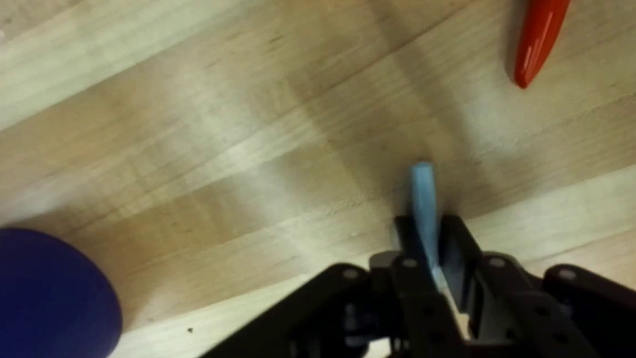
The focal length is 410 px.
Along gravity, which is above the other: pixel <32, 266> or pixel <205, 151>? pixel <32, 266>
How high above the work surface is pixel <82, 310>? 0.8 inches
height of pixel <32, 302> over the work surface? 1.4 inches
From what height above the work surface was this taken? 6.1 inches
